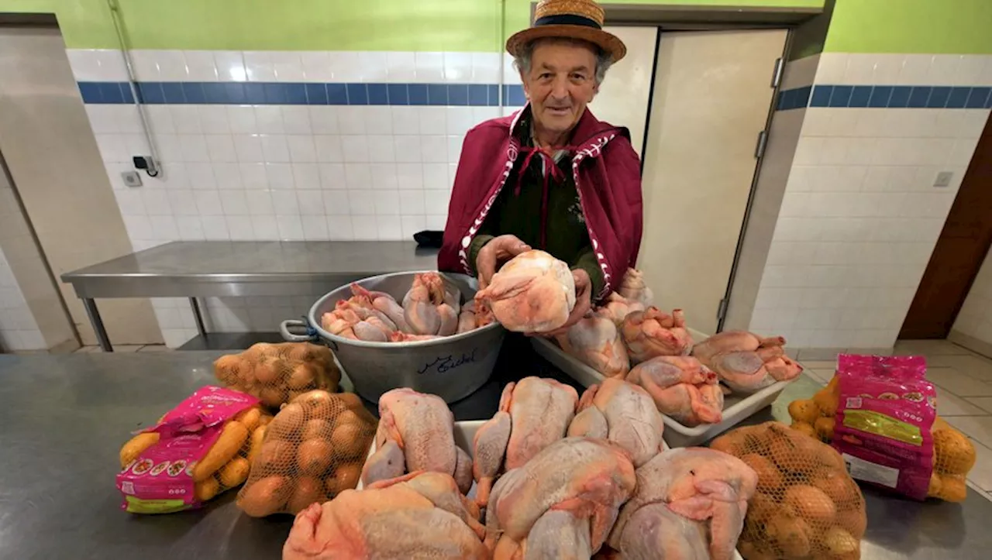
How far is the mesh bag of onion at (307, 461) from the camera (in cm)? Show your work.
Endpoints: (238, 507), (376, 419)
Real size ≈ 27.7 cm
Apparent size = √((376 - 238)² + (507 - 419)²) = 164 px
Focal length ≈ 370 px
Distance from the camera = focal length × real size / apparent size = 370 × 27.7 / 164 = 62.5 cm
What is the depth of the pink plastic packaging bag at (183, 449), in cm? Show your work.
Endpoints: (121, 505), (261, 406)
Real size ≈ 29.9 cm
Apparent size = √((261 - 121)² + (505 - 406)²) = 171 px
Distance from the camera = focal length × real size / apparent size = 370 × 29.9 / 171 = 64.7 cm
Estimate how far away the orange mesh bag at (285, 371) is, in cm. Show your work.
Endpoints: (220, 382), (331, 351)
Real size ≈ 25.5 cm
Apparent size = √((331 - 220)² + (382 - 351)²) = 115 px
Distance from the camera = focal length × real size / apparent size = 370 × 25.5 / 115 = 82.0 cm
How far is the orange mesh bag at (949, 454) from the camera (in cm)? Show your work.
Endpoints: (947, 422), (943, 500)
Real size ≈ 13.9 cm
Apparent size = √((947 - 943)² + (500 - 422)²) = 78 px
Distance from the camera = focal length × real size / apparent size = 370 × 13.9 / 78 = 65.9 cm
